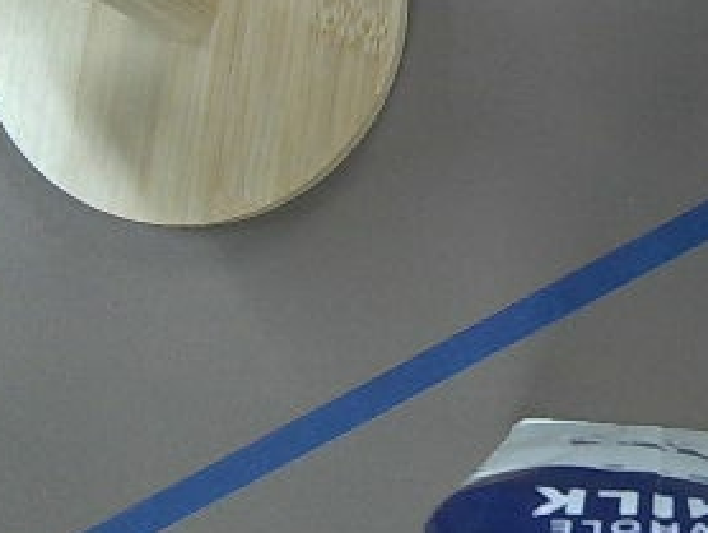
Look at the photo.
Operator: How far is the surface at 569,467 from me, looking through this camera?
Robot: 0.22 m
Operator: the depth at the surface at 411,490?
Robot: 0.34 m
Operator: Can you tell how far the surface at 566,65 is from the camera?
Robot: 0.33 m
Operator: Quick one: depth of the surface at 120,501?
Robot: 0.36 m
